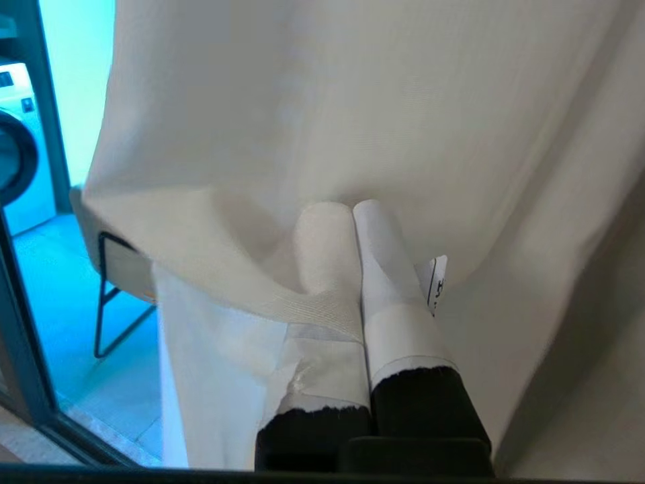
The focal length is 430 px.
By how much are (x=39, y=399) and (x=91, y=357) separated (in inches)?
13.09

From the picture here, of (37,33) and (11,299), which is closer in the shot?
(11,299)

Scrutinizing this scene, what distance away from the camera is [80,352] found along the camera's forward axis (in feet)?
5.605

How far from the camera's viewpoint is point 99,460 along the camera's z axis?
1364mm

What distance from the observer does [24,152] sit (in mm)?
2070

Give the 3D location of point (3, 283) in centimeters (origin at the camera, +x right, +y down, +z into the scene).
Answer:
(-84.7, 11.0, 112.5)

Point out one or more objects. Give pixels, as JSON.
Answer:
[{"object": "cloth", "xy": [355, 101]}]

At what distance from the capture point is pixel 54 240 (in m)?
2.270

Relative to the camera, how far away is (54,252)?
2.194 metres

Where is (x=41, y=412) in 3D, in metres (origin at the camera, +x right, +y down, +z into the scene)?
(-0.926, 0.563, 1.394)

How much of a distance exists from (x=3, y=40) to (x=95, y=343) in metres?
1.473

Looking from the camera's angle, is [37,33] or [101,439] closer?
[101,439]

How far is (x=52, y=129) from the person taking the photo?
2.207 meters

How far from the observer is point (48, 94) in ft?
6.965

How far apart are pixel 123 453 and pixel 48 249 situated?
4.290 ft

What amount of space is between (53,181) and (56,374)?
3.927ft

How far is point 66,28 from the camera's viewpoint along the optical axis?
2.051 m
